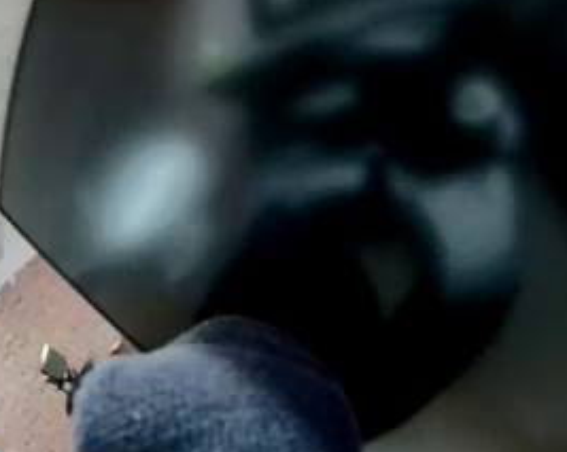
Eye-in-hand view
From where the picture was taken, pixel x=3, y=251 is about 273.0 cm away.
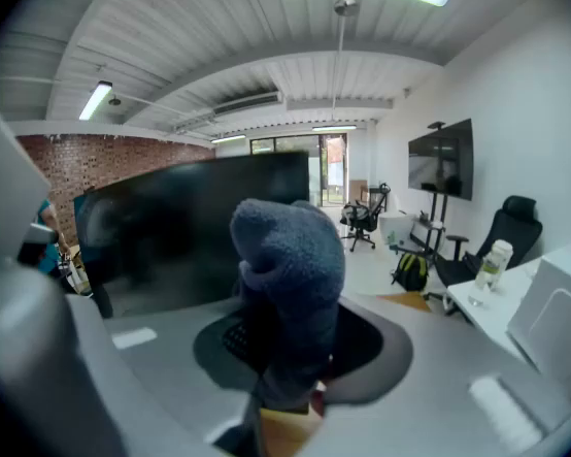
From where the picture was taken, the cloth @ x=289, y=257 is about 10.4 cm away.
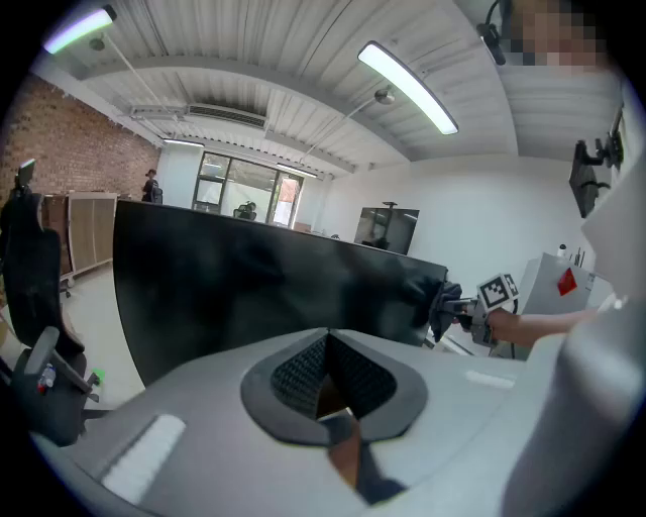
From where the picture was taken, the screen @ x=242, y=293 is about 14.2 cm away.
